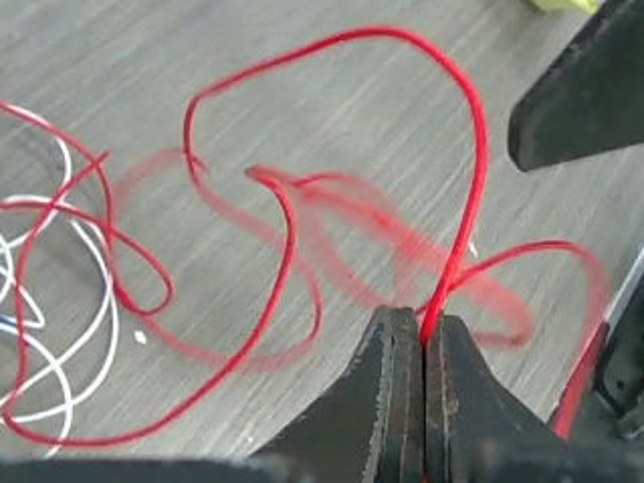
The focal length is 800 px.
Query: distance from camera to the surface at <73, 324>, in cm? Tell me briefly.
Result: The surface at <73, 324> sits 32.3cm from the camera.
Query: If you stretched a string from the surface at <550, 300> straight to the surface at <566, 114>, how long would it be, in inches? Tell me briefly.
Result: Straight-line distance, the surface at <550, 300> to the surface at <566, 114>: 12.1in.
